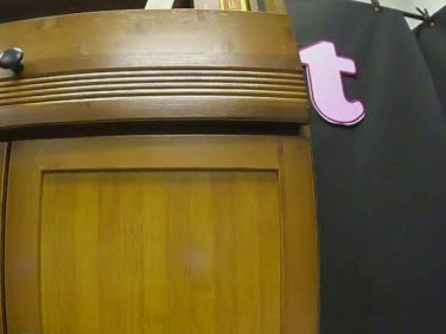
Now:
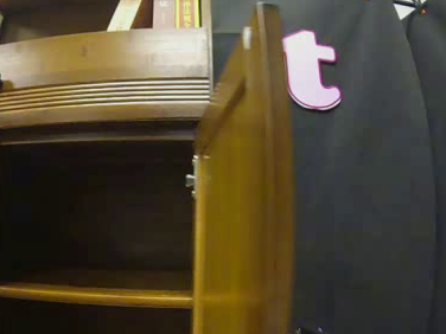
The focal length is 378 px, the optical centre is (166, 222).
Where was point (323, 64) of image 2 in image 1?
[344, 77]
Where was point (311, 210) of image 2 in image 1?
[343, 231]
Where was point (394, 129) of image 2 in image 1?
[417, 144]
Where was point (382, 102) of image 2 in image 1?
[403, 116]
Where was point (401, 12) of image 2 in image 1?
[411, 25]
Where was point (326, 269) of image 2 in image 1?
[361, 294]
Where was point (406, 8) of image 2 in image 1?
[414, 21]
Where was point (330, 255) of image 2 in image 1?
[364, 279]
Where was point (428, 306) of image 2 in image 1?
out of view
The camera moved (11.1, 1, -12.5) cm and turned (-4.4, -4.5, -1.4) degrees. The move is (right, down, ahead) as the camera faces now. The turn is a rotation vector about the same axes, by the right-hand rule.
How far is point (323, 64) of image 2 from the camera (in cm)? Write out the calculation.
Match in image 1: (344, 77)
Lens distortion: too large to triangulate
Depth ≈ 91.2 cm
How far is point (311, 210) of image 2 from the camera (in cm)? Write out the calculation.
Match in image 1: (343, 231)
Lens distortion: too large to triangulate
Depth ≈ 91.4 cm
